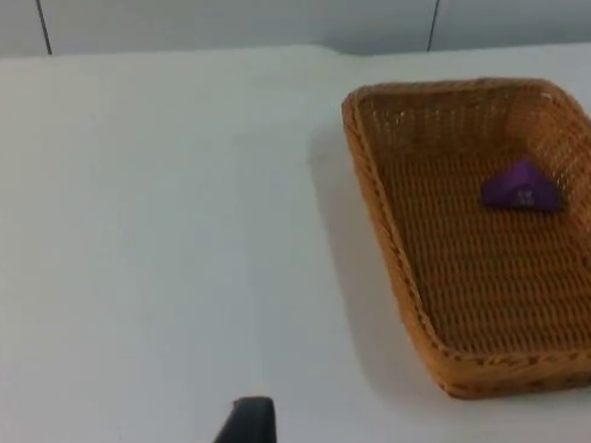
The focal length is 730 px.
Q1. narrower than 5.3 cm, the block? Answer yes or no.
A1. Yes

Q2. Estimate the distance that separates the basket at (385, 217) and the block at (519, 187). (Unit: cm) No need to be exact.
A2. 14

